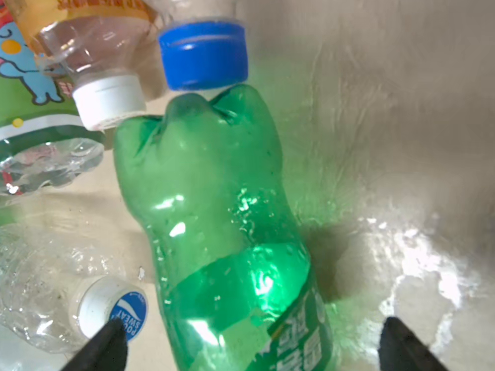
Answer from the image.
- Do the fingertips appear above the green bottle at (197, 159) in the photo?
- no
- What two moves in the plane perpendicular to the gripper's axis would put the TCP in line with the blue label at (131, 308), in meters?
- 0.066 m to the left, then 0.071 m down
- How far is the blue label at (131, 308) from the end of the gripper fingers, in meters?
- 0.119 m
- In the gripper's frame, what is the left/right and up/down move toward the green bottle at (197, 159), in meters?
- 0.017 m to the left, then 0.034 m up
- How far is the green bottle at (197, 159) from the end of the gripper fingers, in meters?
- 0.054 m
